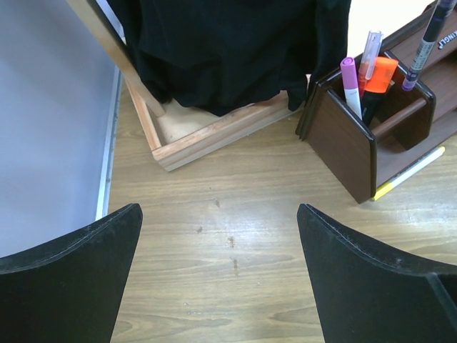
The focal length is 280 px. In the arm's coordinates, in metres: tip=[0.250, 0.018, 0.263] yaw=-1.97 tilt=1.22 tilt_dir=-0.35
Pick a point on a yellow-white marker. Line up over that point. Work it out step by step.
Yellow-white marker: at (437, 151)
Going straight down, the gripper lands at: (250, 249)
Offset right in the picture ~ 0.262 m
Offset up in the picture ~ 0.125 m
Picture right, in the arm's axes = (cos(yaw), sin(yaw)) = (cos(-1.97), sin(-1.97)) = (-0.389, -0.921)
Picture up, in the arm's axes = (-sin(yaw), cos(yaw)) = (0.921, -0.389)
Move = offset right * picture right + offset up * picture up = 0.262 * (-0.389, -0.921) + 0.125 * (0.921, -0.389) = (0.013, -0.290) m
Target = tip + move = (0.250, 0.018) + (0.013, -0.290) = (0.263, -0.272) m
Length of the move = sqrt(0.013**2 + (-0.290)**2) = 0.290 m
Lined up before the move (within 0.02 m)? 0.290 >= 0.02, so no
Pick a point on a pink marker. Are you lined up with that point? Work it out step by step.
Pink marker: at (348, 63)
Going straight down, the gripper lands at: (250, 249)
Offset right in the picture ~ 0.105 m
Offset up in the picture ~ 0.147 m
Picture right, in the arm's axes = (cos(yaw), sin(yaw)) = (cos(-1.97), sin(-1.97)) = (-0.389, -0.921)
Picture up, in the arm's axes = (-sin(yaw), cos(yaw)) = (0.921, -0.389)
Move = offset right * picture right + offset up * picture up = 0.105 * (-0.389, -0.921) + 0.147 * (0.921, -0.389) = (0.095, -0.154) m
Target = tip + move = (0.250, 0.018) + (0.095, -0.154) = (0.345, -0.136) m
Length of the move = sqrt(0.095**2 + (-0.154)**2) = 0.181 m
Lined up (within 0.02 m)? 0.181 >= 0.02, so no
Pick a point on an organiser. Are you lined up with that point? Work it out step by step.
Organiser: at (415, 121)
Going straight down, the gripper lands at: (250, 249)
Offset right in the picture ~ 0.195 m
Offset up in the picture ~ 0.128 m
Picture right, in the arm's axes = (cos(yaw), sin(yaw)) = (cos(-1.97), sin(-1.97)) = (-0.389, -0.921)
Picture up, in the arm's axes = (-sin(yaw), cos(yaw)) = (0.921, -0.389)
Move = offset right * picture right + offset up * picture up = 0.195 * (-0.389, -0.921) + 0.128 * (0.921, -0.389) = (0.042, -0.229) m
Target = tip + move = (0.250, 0.018) + (0.042, -0.229) = (0.292, -0.211) m
Length of the move = sqrt(0.042**2 + (-0.229)**2) = 0.233 m
Lined up (within 0.02 m)? 0.233 >= 0.02, so no
